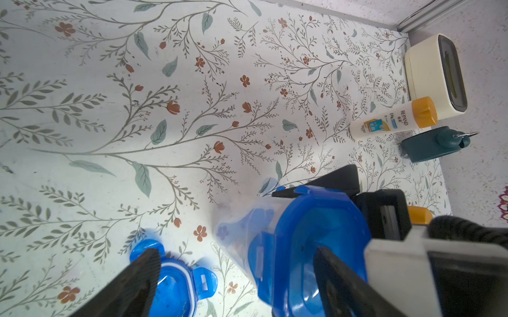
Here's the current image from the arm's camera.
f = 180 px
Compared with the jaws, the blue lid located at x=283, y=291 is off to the right.
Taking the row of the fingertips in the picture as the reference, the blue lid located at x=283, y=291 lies below it.
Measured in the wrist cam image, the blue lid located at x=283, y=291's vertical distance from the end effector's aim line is 0.5 in down.
